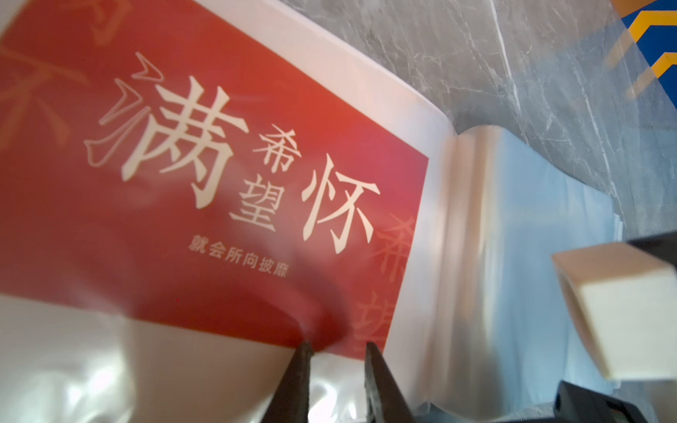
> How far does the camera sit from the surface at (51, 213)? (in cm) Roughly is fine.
The depth is 7 cm.
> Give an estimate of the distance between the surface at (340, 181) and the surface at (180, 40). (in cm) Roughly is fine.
It's about 8 cm.
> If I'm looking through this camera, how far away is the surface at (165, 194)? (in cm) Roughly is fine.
It's 9 cm away.
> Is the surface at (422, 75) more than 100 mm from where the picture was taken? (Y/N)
Y
